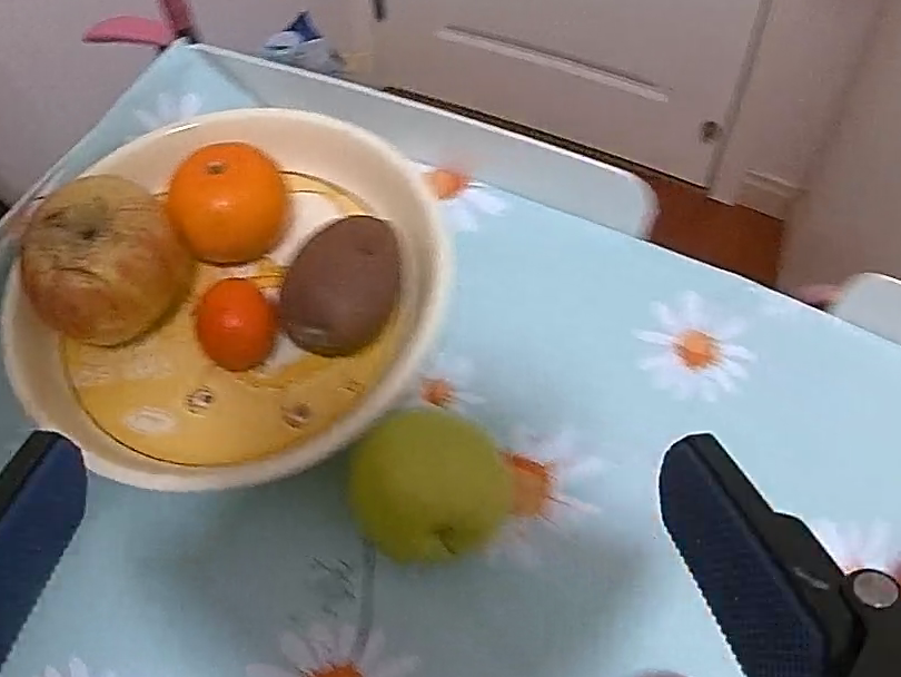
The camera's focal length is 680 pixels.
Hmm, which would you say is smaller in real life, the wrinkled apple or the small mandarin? The small mandarin
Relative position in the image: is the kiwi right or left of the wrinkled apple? Right
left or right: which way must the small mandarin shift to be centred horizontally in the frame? Right
